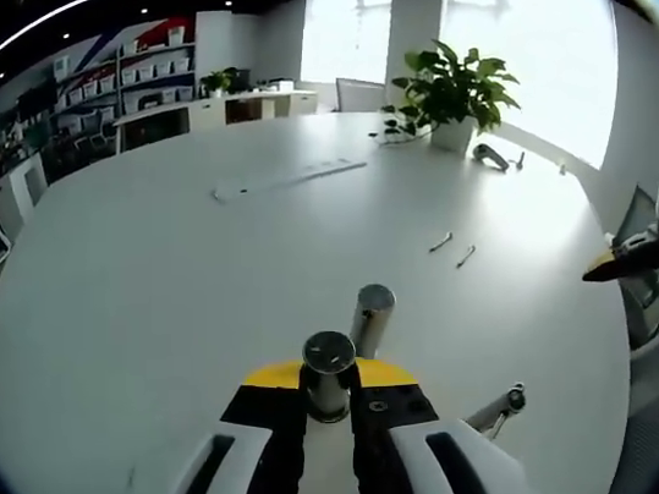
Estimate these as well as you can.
Query: closer to camera: the spot at (328,456) or the standing metal pin at (329,363)?
Result: standing metal pin at (329,363)
Query: closer to camera: the spot at (316,298) or the spot at (144,86)?
Result: spot at (316,298)
Query: closer to camera: the spot at (350,125) or the spot at (534,251)?
Result: spot at (534,251)
